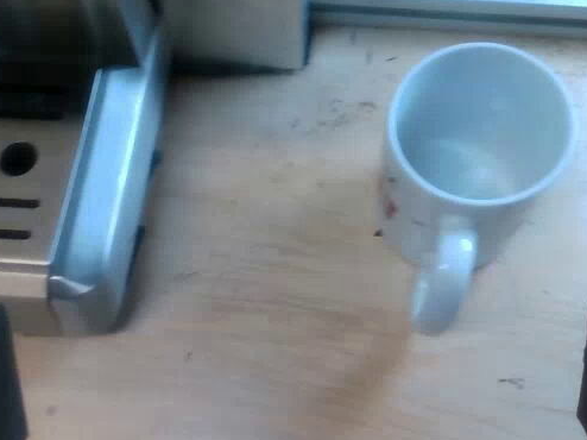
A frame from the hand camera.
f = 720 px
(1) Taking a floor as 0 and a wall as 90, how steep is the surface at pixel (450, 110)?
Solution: 88 deg.
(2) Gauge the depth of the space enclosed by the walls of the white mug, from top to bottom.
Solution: 8.9 cm.
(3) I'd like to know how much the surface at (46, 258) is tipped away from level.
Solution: 2 deg.
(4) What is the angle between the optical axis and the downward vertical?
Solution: 22 deg.
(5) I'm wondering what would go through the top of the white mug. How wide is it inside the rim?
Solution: 7.7 cm.
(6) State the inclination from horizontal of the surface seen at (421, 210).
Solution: 89 deg.
